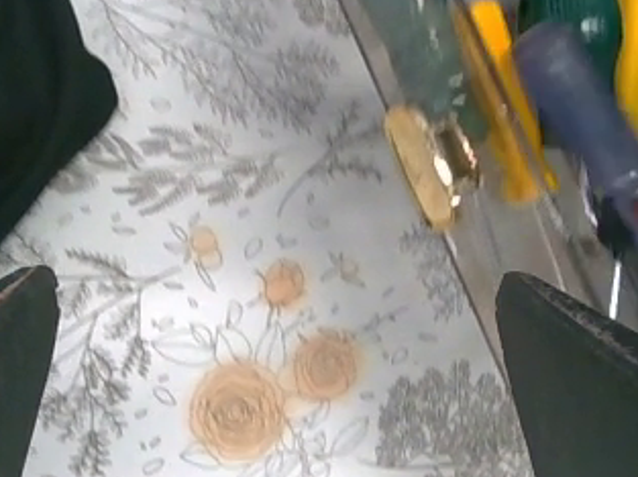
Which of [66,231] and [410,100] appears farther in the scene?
[66,231]

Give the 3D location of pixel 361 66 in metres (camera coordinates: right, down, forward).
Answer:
(0.019, -0.079, 0.362)

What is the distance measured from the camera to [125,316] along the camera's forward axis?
1.066ft

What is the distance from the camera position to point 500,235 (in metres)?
0.240

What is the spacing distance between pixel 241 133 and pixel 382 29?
0.110 meters

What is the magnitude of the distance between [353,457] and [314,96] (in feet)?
0.512

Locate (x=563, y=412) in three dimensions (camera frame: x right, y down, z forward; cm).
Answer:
(3.5, 2.5, 11.9)

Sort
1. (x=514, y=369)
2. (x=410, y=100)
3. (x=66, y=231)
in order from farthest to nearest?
(x=66, y=231) → (x=410, y=100) → (x=514, y=369)

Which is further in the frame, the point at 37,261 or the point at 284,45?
the point at 284,45

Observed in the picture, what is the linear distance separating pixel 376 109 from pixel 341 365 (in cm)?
11.5

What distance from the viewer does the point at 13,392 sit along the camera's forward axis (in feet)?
0.412

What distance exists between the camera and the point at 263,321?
338 millimetres

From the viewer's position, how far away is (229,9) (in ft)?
1.148

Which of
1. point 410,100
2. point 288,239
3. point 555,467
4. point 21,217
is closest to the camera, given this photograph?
point 555,467

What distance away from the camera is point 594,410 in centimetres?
10.7

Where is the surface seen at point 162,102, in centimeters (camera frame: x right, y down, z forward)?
(-6.7, -5.8, 33.8)

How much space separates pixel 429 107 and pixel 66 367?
0.180 m

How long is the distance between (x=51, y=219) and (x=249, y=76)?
0.104 m

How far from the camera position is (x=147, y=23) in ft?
1.117

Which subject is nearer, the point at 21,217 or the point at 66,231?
the point at 21,217

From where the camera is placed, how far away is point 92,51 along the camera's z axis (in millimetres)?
333

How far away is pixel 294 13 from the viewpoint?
35.7 cm

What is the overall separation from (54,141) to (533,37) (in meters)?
0.180
